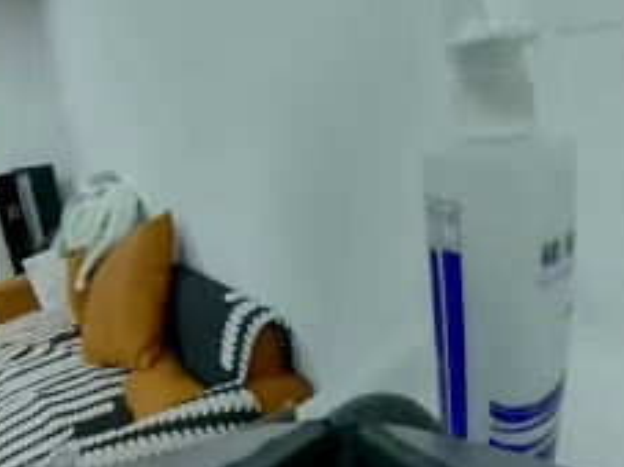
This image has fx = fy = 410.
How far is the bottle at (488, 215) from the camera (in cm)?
14.1
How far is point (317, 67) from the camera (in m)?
0.471
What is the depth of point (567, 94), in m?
0.274
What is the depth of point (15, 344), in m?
1.261
